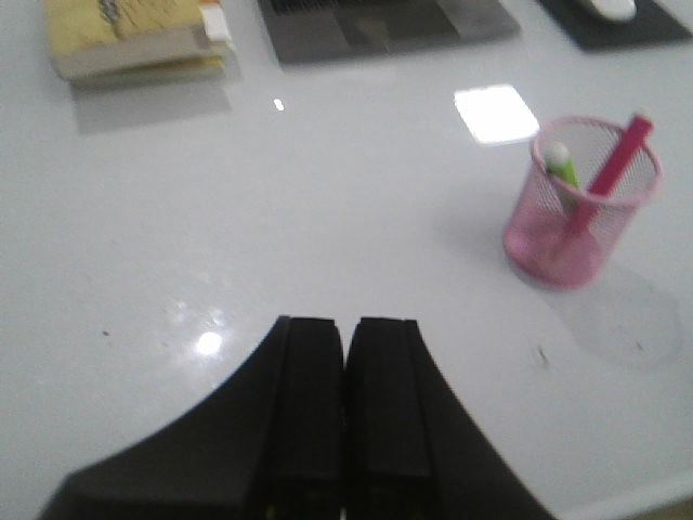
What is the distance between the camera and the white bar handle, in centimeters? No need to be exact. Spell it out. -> white bar handle not visible
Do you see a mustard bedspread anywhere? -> no
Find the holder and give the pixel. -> (579, 211)
